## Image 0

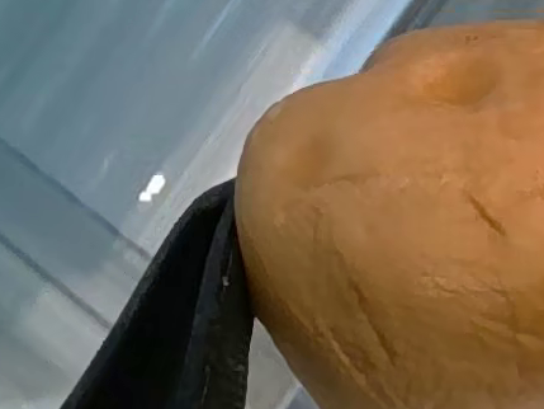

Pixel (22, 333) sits 354 mm from the camera.
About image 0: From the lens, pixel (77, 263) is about 367 mm away.
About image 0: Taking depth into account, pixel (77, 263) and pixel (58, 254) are 10 mm apart.
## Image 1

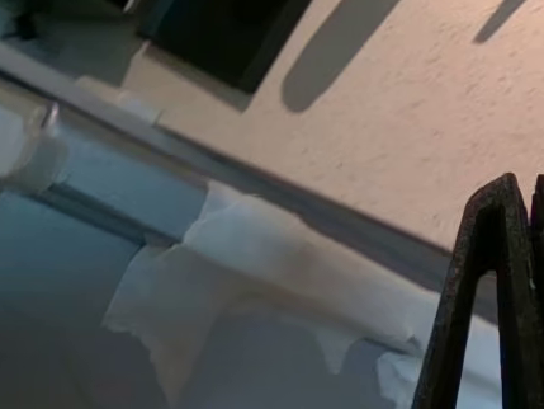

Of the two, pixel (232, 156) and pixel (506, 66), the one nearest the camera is pixel (506, 66).
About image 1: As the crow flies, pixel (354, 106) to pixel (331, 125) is 23 mm.
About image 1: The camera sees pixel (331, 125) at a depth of 631 mm.
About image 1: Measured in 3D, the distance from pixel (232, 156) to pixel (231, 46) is 128 mm.
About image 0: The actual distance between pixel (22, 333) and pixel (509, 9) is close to 268 mm.
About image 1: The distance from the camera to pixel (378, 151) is 579 mm.
